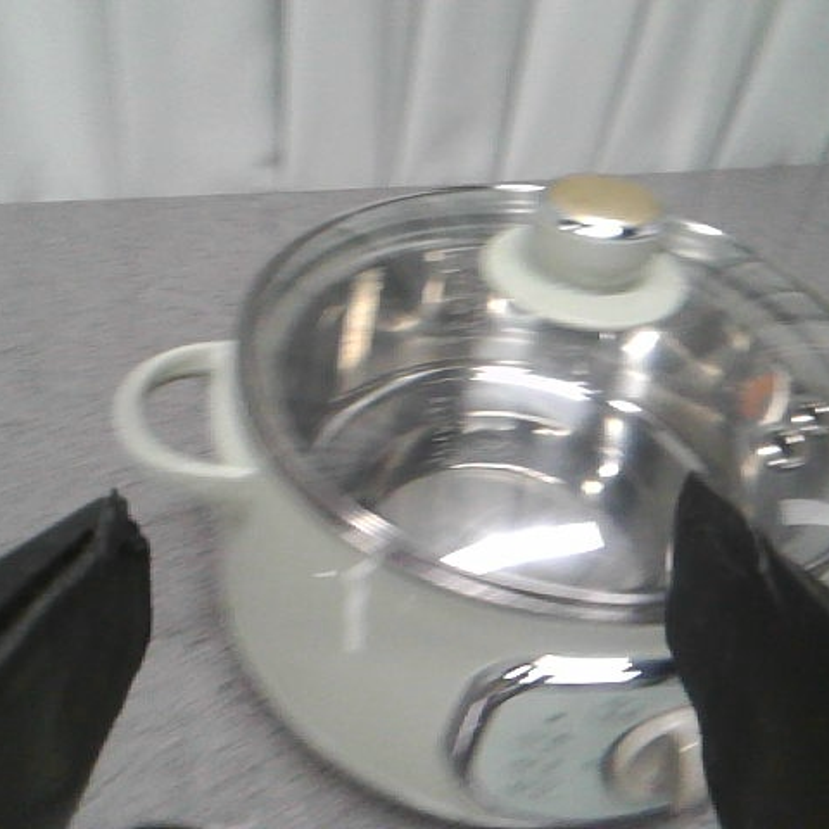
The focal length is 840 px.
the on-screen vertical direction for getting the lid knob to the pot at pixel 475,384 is down
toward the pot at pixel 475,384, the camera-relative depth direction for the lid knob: farther
